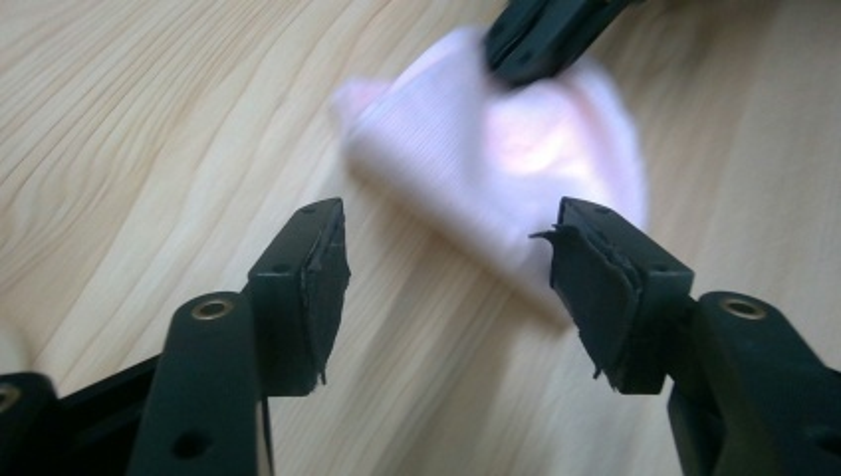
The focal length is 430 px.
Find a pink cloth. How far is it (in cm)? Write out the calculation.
Location: (480, 149)
Opposite edges: (438, 229), (548, 80)
Span in pixels = sqrt((548 - 438)^2 + (229 - 80)^2) = 185 px
Real span: about 6.1 cm
Distance = focal length * real span / span in pixels = 430 * 6.1 / 185 = 14.2 cm
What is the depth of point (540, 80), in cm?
14.0
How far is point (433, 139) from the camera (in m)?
0.12
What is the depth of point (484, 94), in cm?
13.6
